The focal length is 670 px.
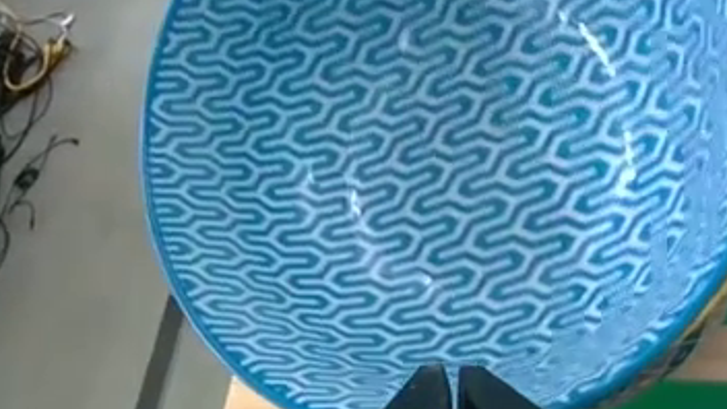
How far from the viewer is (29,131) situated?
7.803ft

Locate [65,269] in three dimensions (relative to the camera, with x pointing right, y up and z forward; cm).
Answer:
(-86.1, -19.2, 196.1)

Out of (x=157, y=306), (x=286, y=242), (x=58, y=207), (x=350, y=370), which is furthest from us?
(x=58, y=207)

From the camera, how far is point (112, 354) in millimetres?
1718

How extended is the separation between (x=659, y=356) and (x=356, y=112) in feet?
0.36

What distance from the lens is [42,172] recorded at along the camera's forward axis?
2232 mm

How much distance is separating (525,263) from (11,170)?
248.1 cm

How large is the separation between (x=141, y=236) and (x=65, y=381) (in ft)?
1.42

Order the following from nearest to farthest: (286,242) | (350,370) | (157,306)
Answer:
1. (350,370)
2. (286,242)
3. (157,306)

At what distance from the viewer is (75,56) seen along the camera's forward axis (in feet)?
8.06

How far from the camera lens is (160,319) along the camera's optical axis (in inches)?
66.83

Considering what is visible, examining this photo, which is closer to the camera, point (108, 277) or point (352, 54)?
point (352, 54)

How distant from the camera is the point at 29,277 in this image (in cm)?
201.6

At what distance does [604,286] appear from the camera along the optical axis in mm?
151

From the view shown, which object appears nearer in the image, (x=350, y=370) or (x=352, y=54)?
(x=350, y=370)

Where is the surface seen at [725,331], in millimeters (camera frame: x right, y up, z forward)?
(97, -34, 171)

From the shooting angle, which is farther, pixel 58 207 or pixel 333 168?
pixel 58 207

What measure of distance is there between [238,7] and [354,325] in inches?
3.55

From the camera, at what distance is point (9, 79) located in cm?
257.9

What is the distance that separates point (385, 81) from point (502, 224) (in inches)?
2.10

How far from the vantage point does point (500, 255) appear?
16.9cm

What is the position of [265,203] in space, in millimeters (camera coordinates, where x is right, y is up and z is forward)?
(-26, 0, 184)
